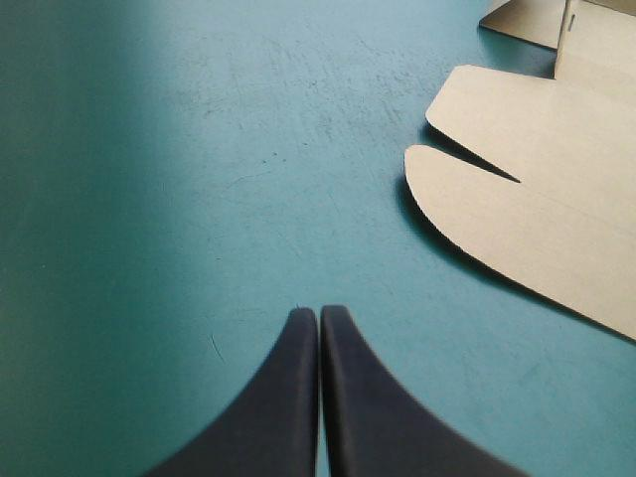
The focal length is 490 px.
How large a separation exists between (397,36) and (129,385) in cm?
46.5

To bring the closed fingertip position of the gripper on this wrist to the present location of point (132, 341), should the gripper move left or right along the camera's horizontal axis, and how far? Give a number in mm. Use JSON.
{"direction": "left", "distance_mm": 106}

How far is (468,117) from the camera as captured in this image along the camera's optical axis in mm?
465

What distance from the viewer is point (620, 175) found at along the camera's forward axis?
1.388 feet

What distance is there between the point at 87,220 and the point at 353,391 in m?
0.311

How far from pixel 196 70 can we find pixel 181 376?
0.314 m

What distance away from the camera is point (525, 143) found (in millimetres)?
445

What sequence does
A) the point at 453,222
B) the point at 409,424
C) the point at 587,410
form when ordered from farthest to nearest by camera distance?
the point at 453,222 → the point at 587,410 → the point at 409,424

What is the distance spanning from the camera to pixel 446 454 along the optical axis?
6.1cm

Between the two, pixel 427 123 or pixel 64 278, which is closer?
pixel 64 278

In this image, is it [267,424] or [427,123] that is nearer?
[267,424]

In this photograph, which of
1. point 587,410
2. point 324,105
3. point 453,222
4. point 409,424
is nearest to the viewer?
point 409,424

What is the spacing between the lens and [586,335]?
315 millimetres

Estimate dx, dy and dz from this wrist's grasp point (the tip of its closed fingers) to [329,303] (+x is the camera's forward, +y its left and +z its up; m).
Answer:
(0.195, -0.008, -0.026)

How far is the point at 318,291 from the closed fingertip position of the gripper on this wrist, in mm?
201

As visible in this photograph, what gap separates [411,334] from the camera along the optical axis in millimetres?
305

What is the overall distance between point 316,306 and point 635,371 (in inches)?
7.73

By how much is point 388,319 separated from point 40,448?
0.654 feet

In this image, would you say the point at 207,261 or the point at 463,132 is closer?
the point at 207,261

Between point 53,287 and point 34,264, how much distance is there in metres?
0.024

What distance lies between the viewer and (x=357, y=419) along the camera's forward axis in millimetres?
71

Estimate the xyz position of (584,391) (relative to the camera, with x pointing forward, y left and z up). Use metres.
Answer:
(0.289, -0.157, -0.103)

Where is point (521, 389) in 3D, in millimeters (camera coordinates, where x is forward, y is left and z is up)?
(287, -119, -101)

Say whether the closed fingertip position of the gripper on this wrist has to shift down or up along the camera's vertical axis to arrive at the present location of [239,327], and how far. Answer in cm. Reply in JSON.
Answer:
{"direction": "down", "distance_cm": 3.7}

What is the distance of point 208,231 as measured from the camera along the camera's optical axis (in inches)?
13.63

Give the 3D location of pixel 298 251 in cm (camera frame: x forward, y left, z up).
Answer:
(34.0, 1.1, -2.6)

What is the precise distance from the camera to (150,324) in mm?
294
